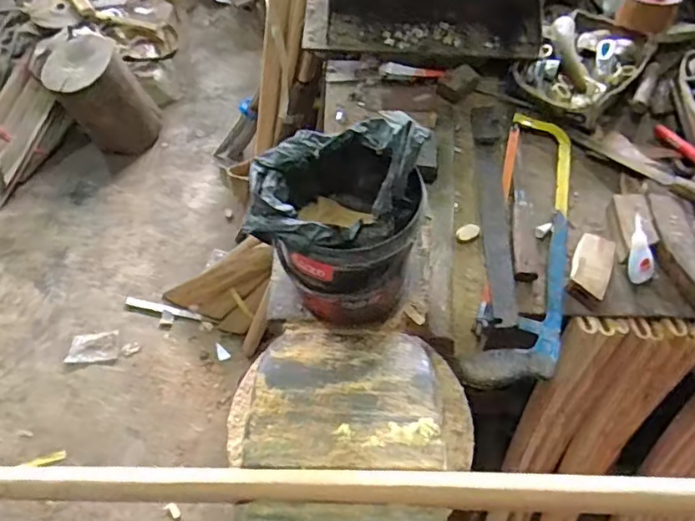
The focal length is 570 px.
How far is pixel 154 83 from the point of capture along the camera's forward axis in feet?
6.452

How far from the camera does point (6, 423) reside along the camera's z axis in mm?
1358

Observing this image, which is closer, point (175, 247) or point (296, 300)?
point (296, 300)

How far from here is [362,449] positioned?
408 millimetres

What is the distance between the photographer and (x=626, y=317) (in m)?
0.728

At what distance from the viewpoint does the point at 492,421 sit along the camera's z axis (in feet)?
3.969

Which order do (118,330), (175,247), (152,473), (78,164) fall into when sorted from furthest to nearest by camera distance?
(78,164) > (175,247) > (118,330) > (152,473)

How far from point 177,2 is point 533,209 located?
1948 millimetres

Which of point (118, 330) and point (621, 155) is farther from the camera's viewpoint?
point (118, 330)

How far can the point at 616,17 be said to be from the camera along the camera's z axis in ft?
3.187

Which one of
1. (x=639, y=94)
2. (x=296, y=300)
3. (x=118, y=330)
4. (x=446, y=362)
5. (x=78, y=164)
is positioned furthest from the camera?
(x=78, y=164)

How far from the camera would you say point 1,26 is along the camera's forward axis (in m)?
2.007

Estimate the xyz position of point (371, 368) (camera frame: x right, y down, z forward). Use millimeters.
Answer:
(19, 86, 454)

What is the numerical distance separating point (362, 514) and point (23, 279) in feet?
4.988

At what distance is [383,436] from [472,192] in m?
0.480

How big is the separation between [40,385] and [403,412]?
4.240 feet

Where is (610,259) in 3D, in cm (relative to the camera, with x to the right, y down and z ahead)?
(33.5, -0.2, 72.7)

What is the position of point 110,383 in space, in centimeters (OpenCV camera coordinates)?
(-59.0, 30.7, 142.3)

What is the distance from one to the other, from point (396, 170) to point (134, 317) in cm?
125.4

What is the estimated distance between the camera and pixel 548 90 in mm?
883

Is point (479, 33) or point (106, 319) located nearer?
point (479, 33)

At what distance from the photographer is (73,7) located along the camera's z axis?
189.1 cm

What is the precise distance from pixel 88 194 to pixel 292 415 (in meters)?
1.627
